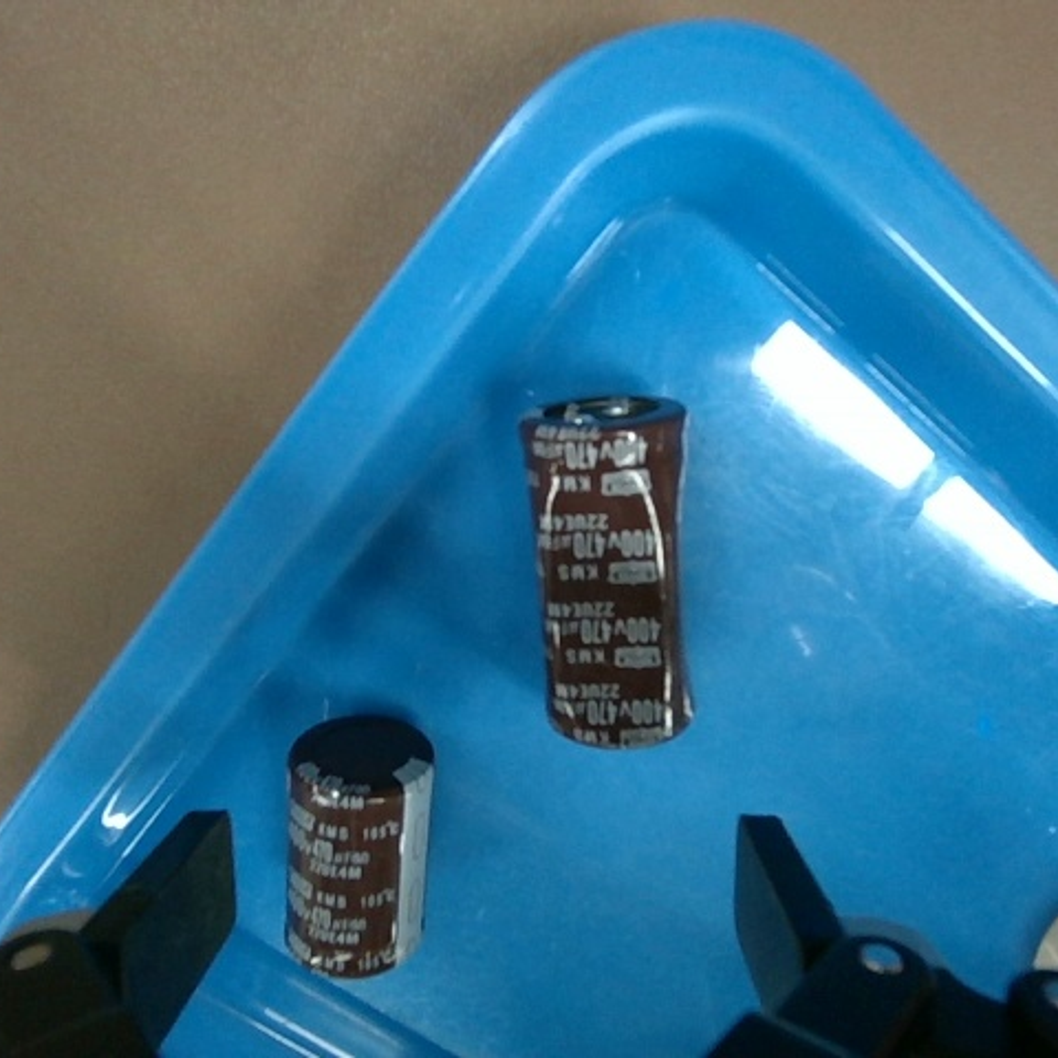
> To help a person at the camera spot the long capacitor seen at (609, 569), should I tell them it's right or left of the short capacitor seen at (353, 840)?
right
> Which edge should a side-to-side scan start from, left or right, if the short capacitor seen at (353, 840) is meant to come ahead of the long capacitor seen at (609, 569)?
left
